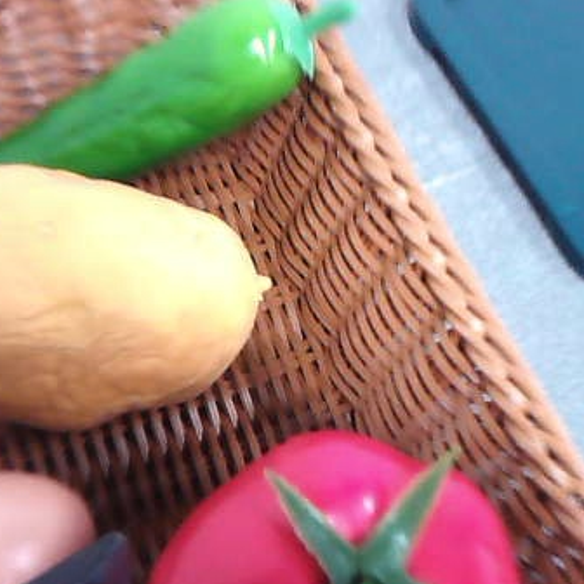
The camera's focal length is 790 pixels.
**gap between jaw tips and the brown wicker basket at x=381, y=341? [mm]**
104 mm

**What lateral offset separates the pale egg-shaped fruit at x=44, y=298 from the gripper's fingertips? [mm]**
left by 76 mm

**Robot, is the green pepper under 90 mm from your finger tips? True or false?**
false

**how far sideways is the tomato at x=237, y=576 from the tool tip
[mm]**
left by 27 mm

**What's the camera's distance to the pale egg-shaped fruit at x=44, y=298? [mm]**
180 mm

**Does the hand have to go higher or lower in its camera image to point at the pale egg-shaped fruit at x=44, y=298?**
up

